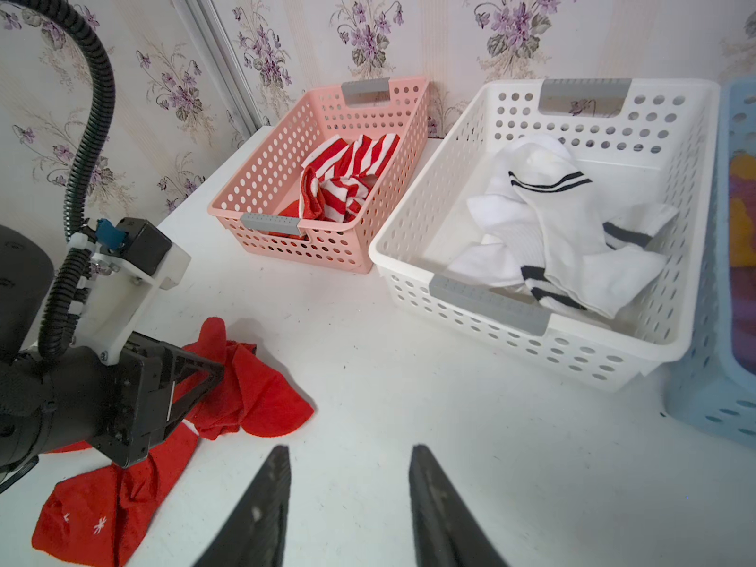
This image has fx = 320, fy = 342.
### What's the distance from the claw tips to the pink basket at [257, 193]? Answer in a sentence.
Distance from the claw tips to the pink basket is estimated at 42.4 centimeters.

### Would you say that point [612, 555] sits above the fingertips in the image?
No.

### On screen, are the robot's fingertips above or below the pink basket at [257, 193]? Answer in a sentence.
In the photo, the robot's fingertips are below the pink basket at [257, 193].

